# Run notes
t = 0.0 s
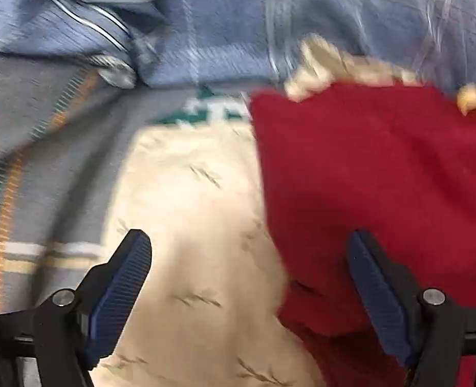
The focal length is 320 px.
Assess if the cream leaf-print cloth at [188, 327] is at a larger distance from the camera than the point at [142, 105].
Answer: Nope
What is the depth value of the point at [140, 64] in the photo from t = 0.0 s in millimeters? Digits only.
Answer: 240
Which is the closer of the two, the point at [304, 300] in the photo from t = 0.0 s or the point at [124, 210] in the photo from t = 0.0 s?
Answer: point at [304, 300] in the photo from t = 0.0 s
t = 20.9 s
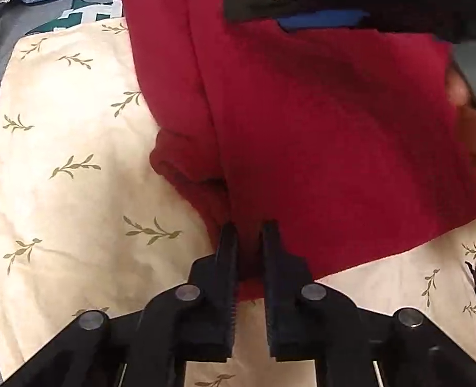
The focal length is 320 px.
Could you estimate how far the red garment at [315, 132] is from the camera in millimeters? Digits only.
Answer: 142
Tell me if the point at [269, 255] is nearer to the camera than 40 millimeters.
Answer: Nope
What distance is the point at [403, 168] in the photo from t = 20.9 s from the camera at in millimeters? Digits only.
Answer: 160
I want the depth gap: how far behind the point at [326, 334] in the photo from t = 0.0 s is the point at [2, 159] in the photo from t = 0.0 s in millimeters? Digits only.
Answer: 23
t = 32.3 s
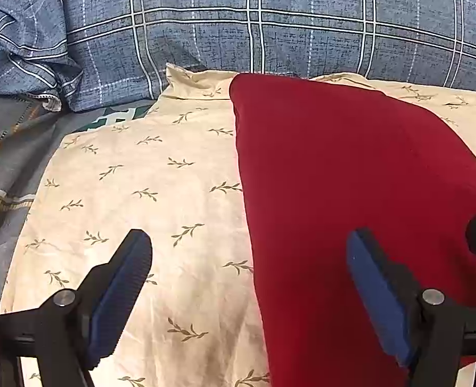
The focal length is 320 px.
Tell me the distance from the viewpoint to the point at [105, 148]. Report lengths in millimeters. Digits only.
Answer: 296
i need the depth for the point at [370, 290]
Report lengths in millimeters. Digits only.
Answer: 90
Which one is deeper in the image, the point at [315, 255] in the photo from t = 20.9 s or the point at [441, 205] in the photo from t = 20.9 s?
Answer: point at [441, 205] in the photo from t = 20.9 s
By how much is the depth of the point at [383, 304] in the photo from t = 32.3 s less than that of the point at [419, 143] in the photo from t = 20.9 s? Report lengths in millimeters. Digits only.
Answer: 92
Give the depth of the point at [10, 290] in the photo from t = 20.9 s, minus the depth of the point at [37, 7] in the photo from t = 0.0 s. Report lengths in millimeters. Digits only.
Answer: -53
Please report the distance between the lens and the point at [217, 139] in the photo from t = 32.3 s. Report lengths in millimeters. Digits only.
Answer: 295
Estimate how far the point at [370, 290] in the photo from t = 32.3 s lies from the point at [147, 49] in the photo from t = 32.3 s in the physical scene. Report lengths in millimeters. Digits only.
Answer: 359
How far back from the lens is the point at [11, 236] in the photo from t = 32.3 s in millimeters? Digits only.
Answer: 236
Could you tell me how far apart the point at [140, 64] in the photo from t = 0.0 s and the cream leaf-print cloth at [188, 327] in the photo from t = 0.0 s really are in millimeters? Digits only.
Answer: 208
